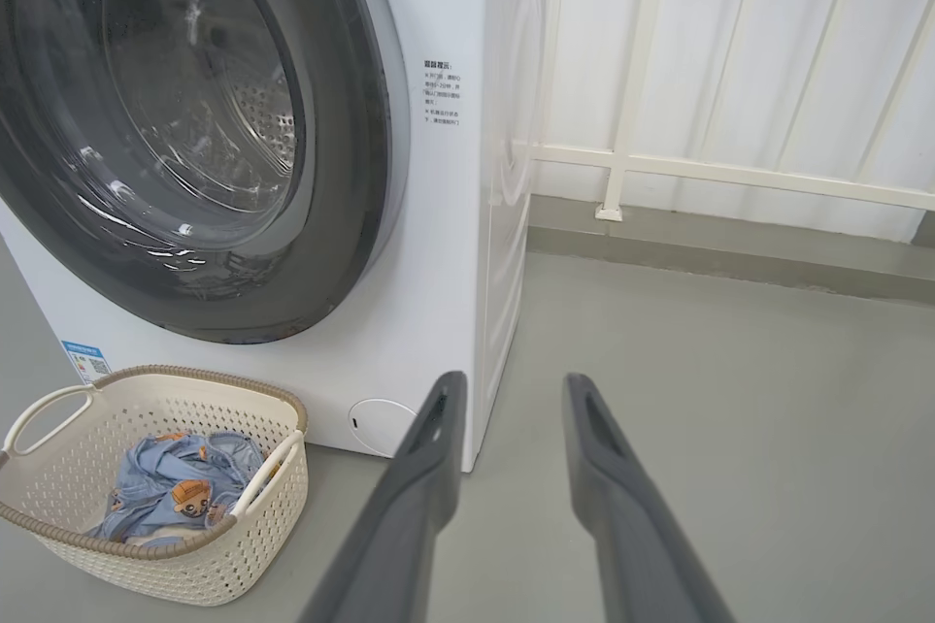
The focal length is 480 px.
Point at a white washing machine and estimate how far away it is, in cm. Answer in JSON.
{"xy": [243, 122], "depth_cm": 46.9}
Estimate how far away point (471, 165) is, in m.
0.391
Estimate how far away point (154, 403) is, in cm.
59.6
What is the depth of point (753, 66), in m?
1.010
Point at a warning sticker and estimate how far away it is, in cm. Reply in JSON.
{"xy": [87, 360], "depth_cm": 63.2}
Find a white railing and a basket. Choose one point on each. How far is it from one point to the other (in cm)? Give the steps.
White railing: at (920, 198), depth: about 104.9 cm
Basket: at (45, 486), depth: about 49.5 cm
Difference across the image: about 150.0 cm
Depth difference = 104.9 - 49.5 = 55.4 cm
Total distance = sqrt(difference across the image^2 + depth difference^2) = sqrt(150.0^2 + 55.4^2) = 159.9 cm
